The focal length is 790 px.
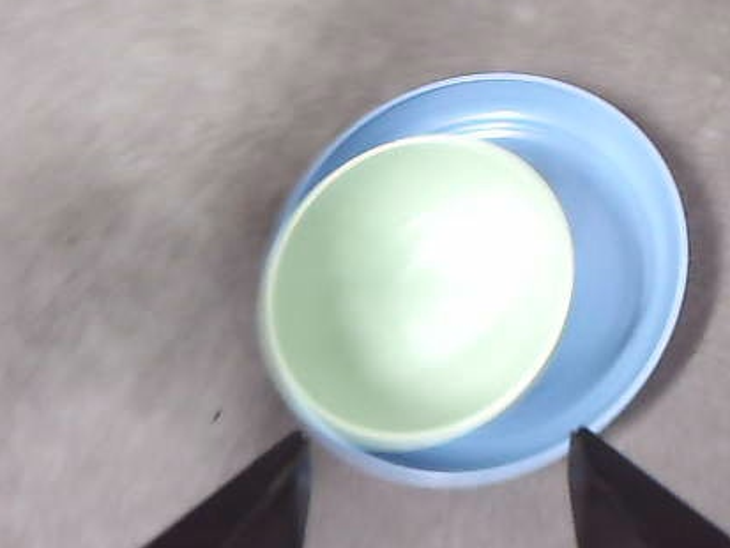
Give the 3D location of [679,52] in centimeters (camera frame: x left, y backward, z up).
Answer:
(-15.5, -38.3, 11.0)

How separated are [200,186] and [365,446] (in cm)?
19.9

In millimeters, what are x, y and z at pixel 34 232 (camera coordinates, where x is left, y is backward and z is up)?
(202, -512, 26)

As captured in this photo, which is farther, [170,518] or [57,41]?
[57,41]

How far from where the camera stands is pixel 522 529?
33.2 centimetres

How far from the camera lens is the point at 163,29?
21.15 inches

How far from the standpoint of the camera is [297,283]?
1.202 ft

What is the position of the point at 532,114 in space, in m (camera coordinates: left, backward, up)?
(-0.083, -0.388, 0.079)

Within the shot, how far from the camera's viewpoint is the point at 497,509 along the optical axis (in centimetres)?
33.9

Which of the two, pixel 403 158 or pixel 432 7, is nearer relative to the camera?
pixel 403 158

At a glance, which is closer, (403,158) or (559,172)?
(403,158)

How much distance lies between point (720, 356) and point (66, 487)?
0.33 metres

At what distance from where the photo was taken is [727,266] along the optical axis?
33.5 cm

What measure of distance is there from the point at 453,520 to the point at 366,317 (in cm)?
10.1

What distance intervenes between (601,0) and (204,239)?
9.95 inches

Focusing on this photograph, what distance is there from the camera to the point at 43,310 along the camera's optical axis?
0.48 meters

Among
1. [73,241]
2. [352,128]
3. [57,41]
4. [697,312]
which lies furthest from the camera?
[57,41]

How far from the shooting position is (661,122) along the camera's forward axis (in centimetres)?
37.3

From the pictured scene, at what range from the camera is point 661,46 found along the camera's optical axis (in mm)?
388

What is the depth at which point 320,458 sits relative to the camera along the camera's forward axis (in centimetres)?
38.2

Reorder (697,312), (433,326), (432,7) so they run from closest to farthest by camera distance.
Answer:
(697,312) < (433,326) < (432,7)

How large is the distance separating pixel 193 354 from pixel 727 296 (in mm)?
267

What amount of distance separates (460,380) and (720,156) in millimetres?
158
